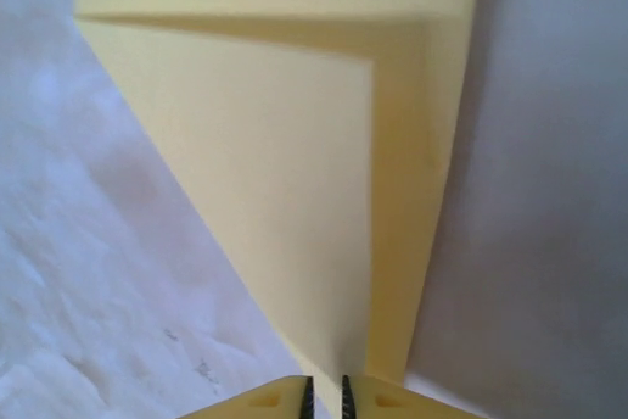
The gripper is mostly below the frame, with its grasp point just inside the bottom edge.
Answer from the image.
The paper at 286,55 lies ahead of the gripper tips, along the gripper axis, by 29 mm.
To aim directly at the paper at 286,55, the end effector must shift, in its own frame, up.
